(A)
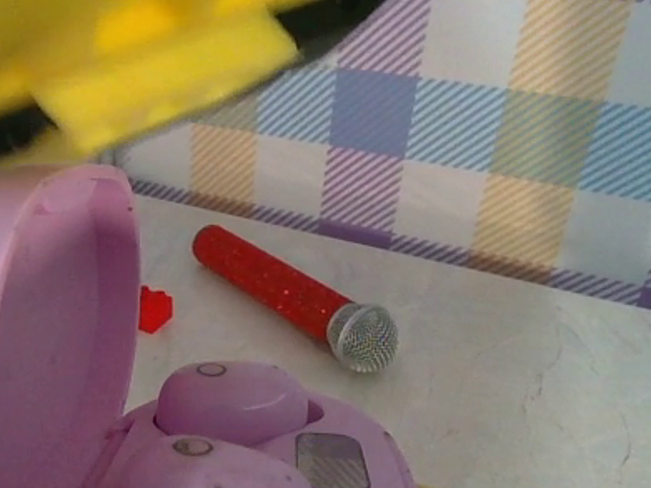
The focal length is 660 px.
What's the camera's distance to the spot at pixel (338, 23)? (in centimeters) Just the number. 10.7
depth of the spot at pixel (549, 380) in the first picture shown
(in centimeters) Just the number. 51.6
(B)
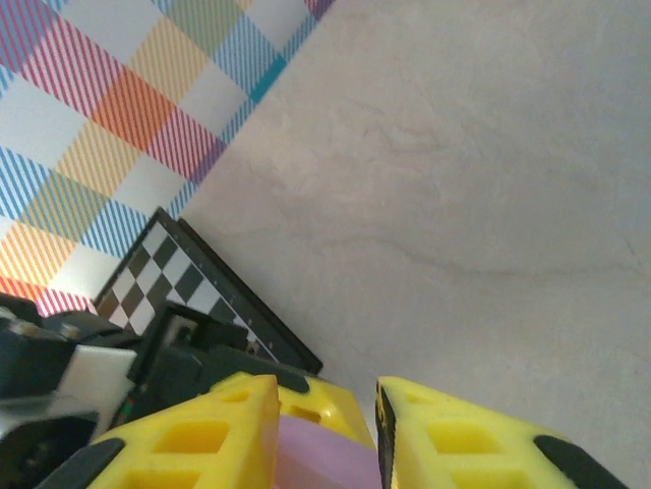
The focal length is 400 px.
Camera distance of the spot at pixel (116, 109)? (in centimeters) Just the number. 55.6
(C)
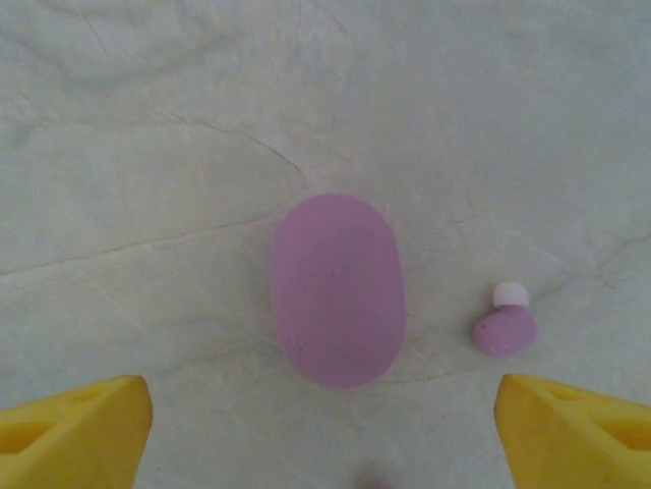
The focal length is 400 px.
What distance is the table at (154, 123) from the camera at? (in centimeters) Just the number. 14.3
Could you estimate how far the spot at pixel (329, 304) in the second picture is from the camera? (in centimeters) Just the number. 42.2
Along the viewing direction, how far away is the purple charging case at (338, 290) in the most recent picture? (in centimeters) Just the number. 12.1
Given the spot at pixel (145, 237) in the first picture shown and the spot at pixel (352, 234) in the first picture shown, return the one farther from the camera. spot at pixel (352, 234) in the first picture shown
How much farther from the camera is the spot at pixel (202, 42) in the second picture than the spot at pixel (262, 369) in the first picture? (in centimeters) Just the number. 49.5
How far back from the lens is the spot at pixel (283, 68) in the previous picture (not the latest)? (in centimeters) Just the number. 68.1
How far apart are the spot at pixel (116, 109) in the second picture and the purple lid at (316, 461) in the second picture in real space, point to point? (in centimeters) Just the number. 58.8
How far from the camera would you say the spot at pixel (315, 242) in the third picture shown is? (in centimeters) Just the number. 12.2
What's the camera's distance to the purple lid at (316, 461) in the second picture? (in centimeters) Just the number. 10.6
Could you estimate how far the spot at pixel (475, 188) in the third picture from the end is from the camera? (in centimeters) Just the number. 73.2
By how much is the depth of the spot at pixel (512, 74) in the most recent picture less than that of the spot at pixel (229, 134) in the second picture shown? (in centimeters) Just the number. 53.0
